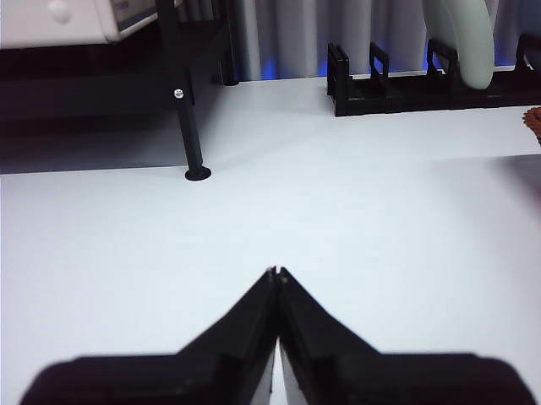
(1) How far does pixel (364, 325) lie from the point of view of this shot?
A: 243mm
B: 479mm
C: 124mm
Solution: A
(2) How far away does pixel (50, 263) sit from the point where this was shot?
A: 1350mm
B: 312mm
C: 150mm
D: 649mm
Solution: B
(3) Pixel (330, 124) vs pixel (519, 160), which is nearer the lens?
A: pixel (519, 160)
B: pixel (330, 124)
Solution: A
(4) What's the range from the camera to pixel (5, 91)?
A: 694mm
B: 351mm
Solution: B
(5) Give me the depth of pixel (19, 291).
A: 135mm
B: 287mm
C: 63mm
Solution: B
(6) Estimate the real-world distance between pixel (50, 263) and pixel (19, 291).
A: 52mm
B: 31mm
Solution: B
